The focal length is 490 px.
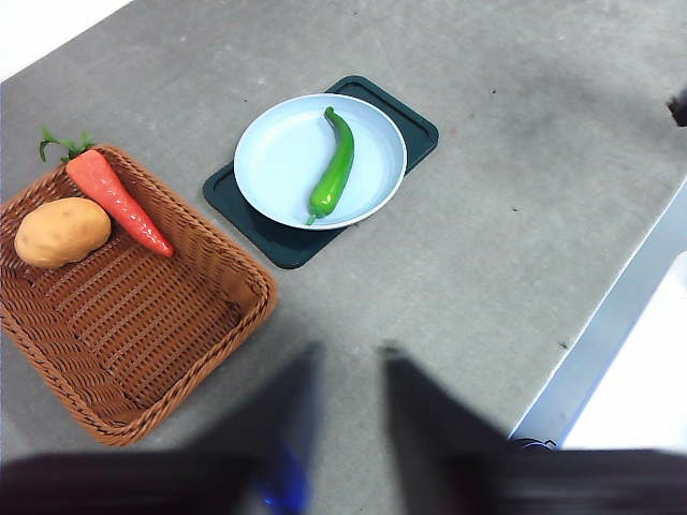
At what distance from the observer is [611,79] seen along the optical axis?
65.2 centimetres

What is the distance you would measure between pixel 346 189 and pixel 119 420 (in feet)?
1.08

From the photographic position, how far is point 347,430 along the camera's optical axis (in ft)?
1.48

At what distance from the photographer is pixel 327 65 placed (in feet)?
2.22

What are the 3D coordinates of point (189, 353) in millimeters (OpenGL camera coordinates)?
(-158, -93, -476)

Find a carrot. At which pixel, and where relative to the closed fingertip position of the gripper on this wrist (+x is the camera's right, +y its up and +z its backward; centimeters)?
(116,195), offset (-24.3, 9.2, -37.5)

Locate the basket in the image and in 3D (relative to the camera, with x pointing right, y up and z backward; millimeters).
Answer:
(162, 355), at (-184, -95, -475)

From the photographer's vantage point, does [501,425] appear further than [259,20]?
No

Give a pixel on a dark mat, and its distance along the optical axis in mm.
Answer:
(281, 241), 541 mm

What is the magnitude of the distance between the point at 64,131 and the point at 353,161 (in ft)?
1.23

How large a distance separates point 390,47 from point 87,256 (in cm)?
47.9

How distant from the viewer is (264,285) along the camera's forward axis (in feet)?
1.47

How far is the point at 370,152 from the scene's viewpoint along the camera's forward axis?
599 millimetres

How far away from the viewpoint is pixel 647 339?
1.596 feet

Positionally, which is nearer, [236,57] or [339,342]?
[339,342]

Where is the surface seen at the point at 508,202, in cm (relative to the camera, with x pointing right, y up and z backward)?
(18.1, 6.5, -56.5)

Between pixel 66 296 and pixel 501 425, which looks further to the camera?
pixel 66 296

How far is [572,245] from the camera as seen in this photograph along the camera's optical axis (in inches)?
21.15

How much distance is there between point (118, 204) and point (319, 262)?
21.6cm

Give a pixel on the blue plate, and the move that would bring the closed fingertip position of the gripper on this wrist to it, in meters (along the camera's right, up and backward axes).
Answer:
(269, 161), offset (-0.100, 0.145, -0.463)

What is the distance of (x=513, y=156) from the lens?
1.957 ft
